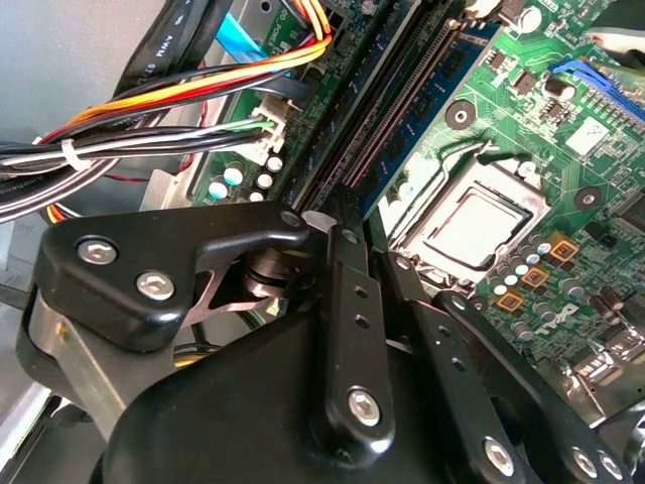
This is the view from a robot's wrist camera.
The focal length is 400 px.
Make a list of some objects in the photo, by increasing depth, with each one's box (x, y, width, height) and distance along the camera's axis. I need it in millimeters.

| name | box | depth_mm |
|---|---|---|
| black sleeved cable | [115, 0, 117, 96] | 97 |
| white cable connector | [60, 138, 32, 33] | 108 |
| yellow red cable bundle | [70, 0, 262, 124] | 108 |
| black sleeved cable | [0, 126, 199, 32] | 108 |
| blue flat cable | [216, 13, 52, 51] | 110 |
| black sleeved cable | [0, 128, 262, 46] | 122 |
| blue RAM stick | [354, 23, 148, 195] | 128 |
| blue flat cable | [549, 59, 96, 64] | 137 |
| white cable connector | [233, 95, 56, 71] | 142 |
| yellow red cable bundle | [46, 205, 21, 19] | 153 |
| green computer motherboard | [264, 0, 381, 362] | 168 |
| black sleeved cable | [174, 323, 36, 29] | 239 |

